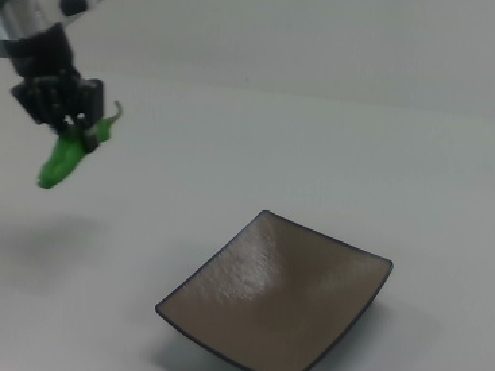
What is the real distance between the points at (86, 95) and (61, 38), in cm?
7.6
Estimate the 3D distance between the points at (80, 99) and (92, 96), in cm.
4.9
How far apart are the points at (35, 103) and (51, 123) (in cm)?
3.6
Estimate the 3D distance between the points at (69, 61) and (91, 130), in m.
0.101
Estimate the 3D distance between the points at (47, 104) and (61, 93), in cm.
3.6
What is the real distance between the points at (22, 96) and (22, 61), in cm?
8.8
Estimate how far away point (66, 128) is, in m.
1.093
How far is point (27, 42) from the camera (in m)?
0.988
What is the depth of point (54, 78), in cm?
102.5
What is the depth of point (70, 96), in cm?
103.3
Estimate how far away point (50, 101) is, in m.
1.052
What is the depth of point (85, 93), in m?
1.012
